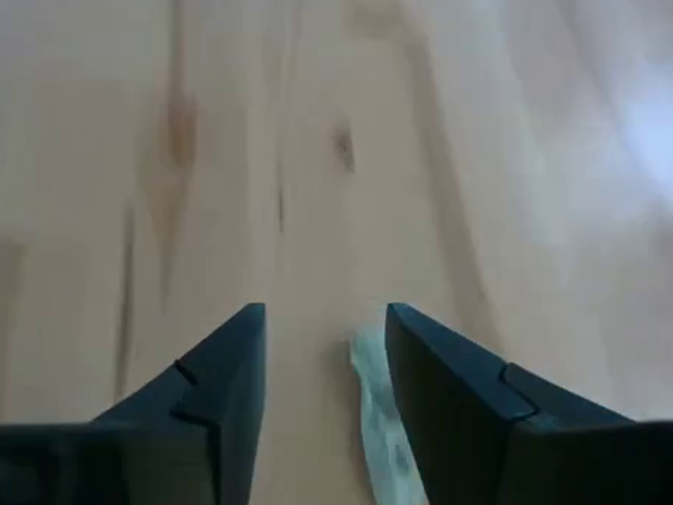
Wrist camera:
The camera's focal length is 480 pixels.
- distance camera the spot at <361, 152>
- 205 mm.
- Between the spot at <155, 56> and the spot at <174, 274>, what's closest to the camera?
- The spot at <174, 274>.
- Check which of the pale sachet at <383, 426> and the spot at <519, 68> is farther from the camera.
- The spot at <519, 68>.
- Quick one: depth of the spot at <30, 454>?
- 34 mm.
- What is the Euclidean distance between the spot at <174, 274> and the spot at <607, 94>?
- 232 mm.
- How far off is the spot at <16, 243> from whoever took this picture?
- 154 mm.
